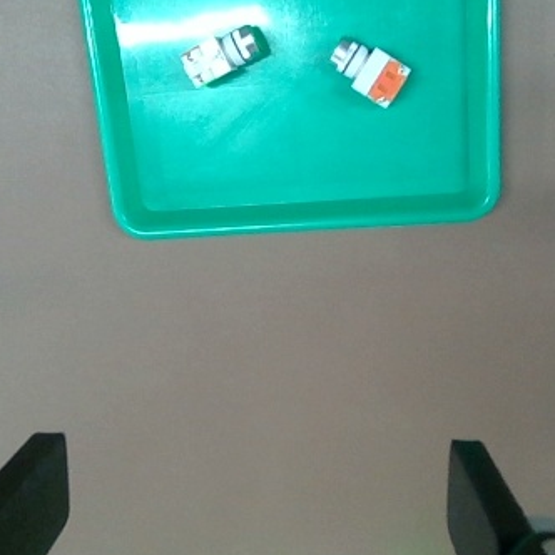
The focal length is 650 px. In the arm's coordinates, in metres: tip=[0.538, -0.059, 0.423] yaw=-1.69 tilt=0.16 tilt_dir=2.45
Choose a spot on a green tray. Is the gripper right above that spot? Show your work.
Green tray: pixel (278, 149)
Spot straight below the gripper: (328, 197)
Offset right in the image ≈ -0.044 m
Offset up in the image ≈ 0.043 m
Image right, in the arm's axes = (cos(yaw), sin(yaw)) = (cos(-1.69), sin(-1.69)) = (-0.119, -0.993)
Image up, in the arm's axes = (-sin(yaw), cos(yaw)) = (0.993, -0.119)
Move = offset right × image right + offset up × image up = -0.044 × (-0.119, -0.993) + 0.043 × (0.993, -0.119) = (0.048, 0.039) m
New position = tip + move = (0.538, -0.059) + (0.048, 0.039) = (0.586, -0.020) m
Length of the move = √(0.048² + 0.039²) = 0.062 m
Lined up (within 0.02 m)? 0.062 ≥ 0.02, so no
